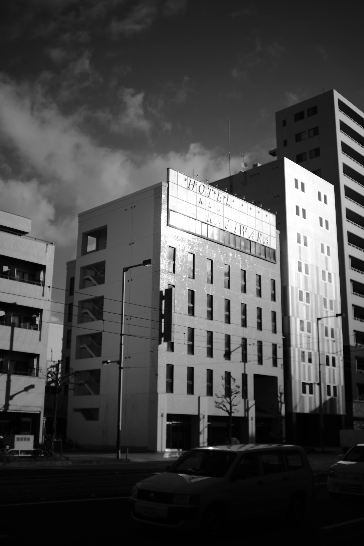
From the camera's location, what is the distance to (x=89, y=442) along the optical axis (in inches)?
2152

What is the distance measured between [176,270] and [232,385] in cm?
1357

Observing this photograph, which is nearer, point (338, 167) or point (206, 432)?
point (206, 432)

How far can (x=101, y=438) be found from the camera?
53.6 metres

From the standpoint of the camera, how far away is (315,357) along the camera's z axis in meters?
68.8

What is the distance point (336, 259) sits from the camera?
75445mm

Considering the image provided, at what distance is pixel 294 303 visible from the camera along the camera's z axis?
68122mm

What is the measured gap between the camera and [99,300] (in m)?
57.9

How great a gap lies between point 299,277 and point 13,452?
44202mm

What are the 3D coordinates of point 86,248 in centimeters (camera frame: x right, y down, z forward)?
(-1052, -274, 6222)

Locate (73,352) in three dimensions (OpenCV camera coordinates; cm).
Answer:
(-1123, 820, 5849)

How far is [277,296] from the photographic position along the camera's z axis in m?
66.0

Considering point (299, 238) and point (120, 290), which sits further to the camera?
point (299, 238)

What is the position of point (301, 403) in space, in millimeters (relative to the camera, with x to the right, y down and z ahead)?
(13862, 15161, 65700)

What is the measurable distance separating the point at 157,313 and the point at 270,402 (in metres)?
20.0

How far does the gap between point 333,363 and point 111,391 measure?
31260mm

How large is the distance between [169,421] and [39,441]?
13.5 meters

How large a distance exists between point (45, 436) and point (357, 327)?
43012 millimetres

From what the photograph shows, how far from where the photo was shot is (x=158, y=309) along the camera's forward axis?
51.6 m

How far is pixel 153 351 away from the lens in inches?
2024
